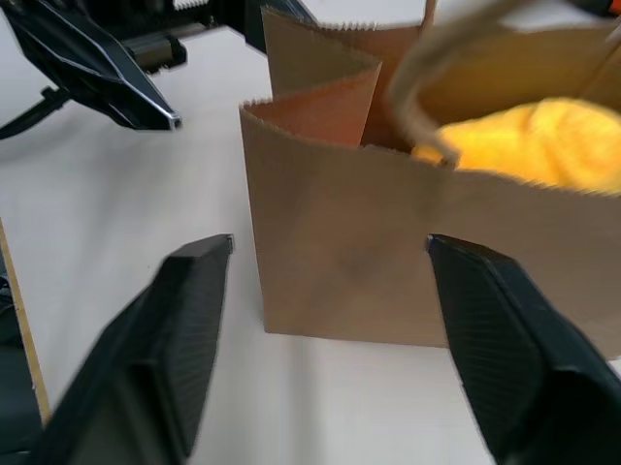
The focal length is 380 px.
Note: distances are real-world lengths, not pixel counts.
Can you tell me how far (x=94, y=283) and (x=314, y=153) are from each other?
6.94 inches

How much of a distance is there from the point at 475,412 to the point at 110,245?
223 millimetres

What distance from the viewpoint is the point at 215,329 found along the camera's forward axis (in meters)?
0.086

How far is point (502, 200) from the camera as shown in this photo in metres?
0.107

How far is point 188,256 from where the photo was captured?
0.077m

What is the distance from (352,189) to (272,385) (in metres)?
0.118

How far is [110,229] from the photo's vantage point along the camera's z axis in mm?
241

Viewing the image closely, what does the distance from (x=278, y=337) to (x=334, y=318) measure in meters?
0.038

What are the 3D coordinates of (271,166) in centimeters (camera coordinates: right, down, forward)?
(-0.9, -1.8, 10.8)

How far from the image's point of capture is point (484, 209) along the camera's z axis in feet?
0.359

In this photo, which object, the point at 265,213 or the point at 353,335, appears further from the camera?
the point at 353,335

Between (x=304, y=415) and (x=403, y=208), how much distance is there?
0.380 ft

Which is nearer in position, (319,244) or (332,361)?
(319,244)

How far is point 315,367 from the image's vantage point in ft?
0.621

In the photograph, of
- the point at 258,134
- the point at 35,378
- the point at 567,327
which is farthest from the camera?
the point at 35,378

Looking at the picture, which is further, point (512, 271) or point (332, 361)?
point (332, 361)

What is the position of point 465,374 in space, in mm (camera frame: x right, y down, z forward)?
(33, 30, 79)

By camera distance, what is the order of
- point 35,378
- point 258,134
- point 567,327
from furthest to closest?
1. point 35,378
2. point 258,134
3. point 567,327

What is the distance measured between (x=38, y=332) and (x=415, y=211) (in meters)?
0.203

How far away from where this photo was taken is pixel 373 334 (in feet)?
0.610

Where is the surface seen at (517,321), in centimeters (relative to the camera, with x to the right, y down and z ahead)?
(3.5, 1.5, 6.2)

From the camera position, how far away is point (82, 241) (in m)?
0.235

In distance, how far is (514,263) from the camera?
2.88 inches
